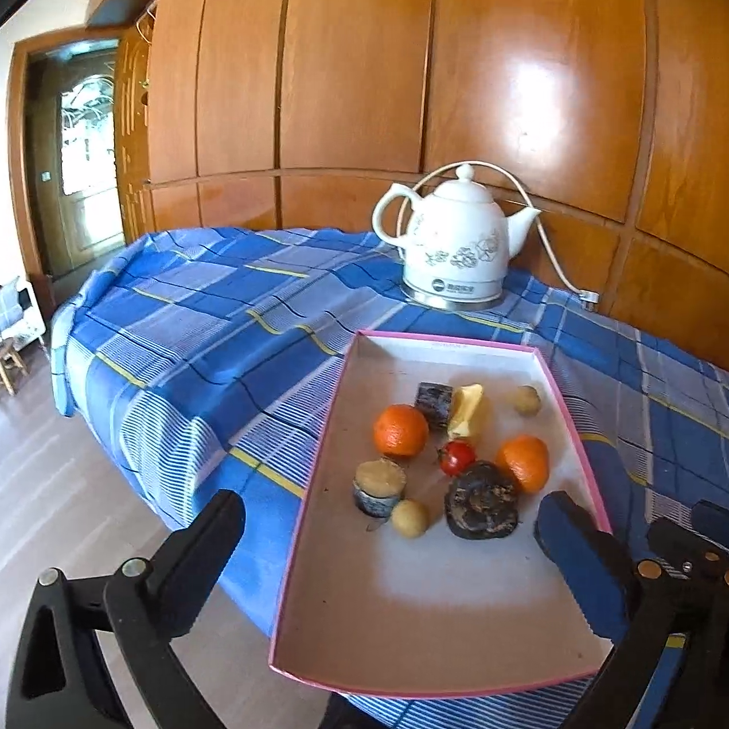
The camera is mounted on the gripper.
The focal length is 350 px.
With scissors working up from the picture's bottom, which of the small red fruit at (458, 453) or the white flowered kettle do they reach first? The small red fruit.
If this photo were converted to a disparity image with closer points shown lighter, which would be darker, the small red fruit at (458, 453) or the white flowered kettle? The white flowered kettle.
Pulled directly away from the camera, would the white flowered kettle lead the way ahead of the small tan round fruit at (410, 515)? Yes.
